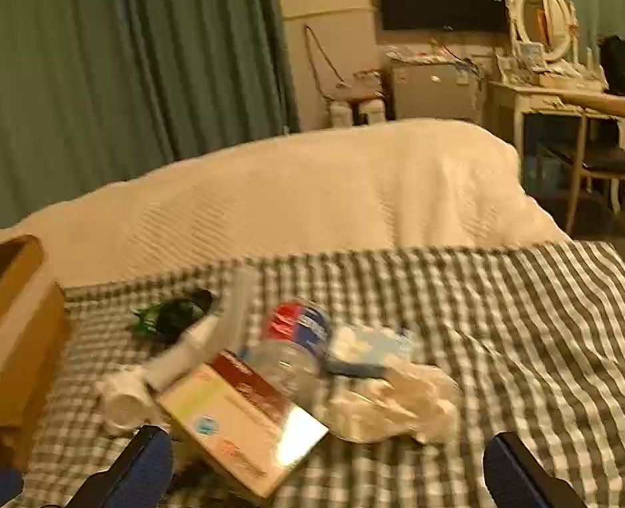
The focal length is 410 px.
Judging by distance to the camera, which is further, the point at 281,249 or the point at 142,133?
the point at 142,133

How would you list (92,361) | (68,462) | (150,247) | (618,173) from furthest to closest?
1. (618,173)
2. (150,247)
3. (92,361)
4. (68,462)

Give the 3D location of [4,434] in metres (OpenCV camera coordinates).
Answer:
(-0.284, 0.148, 0.268)

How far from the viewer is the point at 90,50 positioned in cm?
170.1

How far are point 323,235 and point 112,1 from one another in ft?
7.656

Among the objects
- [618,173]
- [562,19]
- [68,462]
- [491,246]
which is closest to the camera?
[68,462]

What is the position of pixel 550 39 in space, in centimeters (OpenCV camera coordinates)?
(130.5, -128.4, 182.9)

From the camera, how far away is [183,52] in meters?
2.181

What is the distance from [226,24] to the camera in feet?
6.925

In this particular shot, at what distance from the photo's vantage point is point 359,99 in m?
1.892

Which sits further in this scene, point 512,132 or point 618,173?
point 512,132

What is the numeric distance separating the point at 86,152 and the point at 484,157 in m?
1.716

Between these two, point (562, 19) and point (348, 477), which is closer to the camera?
point (348, 477)

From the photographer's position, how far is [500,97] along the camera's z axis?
189.8 cm

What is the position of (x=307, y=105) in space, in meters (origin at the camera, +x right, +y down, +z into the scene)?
(-0.034, -0.861, 2.276)

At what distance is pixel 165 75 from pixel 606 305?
8.289 feet

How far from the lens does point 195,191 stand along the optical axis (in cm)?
64.0

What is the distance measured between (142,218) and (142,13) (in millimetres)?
2155

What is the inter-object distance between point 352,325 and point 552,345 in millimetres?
194

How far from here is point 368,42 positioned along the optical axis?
206.6cm

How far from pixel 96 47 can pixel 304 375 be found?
219.1 cm

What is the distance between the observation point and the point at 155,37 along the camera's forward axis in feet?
6.949

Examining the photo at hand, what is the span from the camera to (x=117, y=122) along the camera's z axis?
1.983 meters
